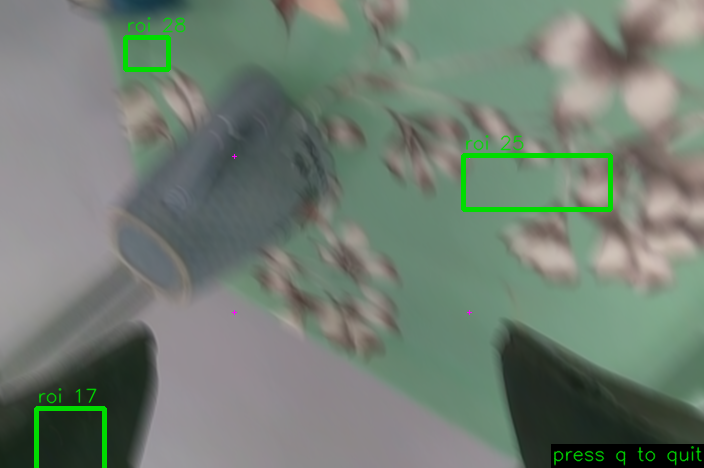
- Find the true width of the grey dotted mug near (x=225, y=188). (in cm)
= 5.9
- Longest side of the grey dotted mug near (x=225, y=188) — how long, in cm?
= 10.1
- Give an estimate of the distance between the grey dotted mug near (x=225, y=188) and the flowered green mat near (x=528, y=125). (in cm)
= 11.9
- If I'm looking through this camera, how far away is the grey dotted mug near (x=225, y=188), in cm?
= 24.1
